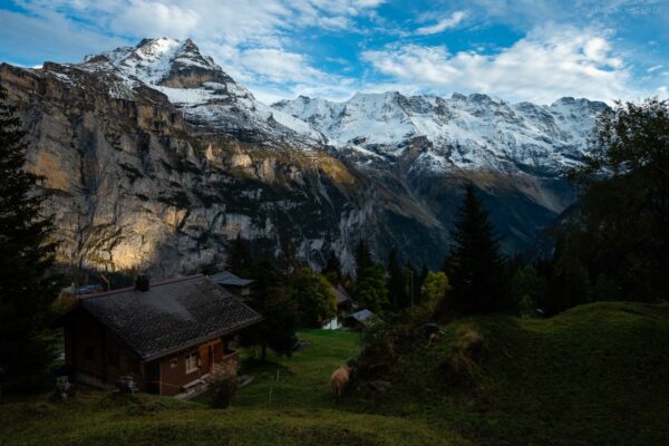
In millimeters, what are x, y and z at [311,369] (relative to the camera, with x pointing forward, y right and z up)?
(37281, -1906, -12224)

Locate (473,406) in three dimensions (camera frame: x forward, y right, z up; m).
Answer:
(18.27, 5.67, -7.49)

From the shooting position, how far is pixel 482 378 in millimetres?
20156

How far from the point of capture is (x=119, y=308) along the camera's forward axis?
28.2 metres

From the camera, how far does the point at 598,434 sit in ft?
50.3

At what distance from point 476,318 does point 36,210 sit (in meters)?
25.0

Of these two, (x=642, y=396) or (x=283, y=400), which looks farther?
(x=283, y=400)

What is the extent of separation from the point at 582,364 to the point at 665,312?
959 centimetres

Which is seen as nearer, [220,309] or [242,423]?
[242,423]

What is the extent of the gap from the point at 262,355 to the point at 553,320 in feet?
74.5

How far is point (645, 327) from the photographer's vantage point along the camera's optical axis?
22.7 meters

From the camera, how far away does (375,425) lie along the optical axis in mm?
16297

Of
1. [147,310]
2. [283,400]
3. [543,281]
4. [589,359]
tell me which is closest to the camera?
[589,359]

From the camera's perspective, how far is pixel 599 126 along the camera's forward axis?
25375mm

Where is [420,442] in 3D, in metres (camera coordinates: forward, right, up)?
(14.80, 2.86, -7.25)

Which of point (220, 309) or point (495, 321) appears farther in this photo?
point (220, 309)

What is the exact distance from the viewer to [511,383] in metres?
19.8

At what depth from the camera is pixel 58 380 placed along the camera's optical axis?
1973 cm

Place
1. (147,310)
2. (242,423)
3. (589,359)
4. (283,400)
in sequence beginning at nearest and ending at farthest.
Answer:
1. (242,423)
2. (589,359)
3. (283,400)
4. (147,310)

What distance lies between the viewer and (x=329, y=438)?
1467cm

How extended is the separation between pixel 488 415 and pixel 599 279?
203 ft

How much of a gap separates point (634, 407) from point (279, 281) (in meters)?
33.2

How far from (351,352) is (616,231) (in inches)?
1187
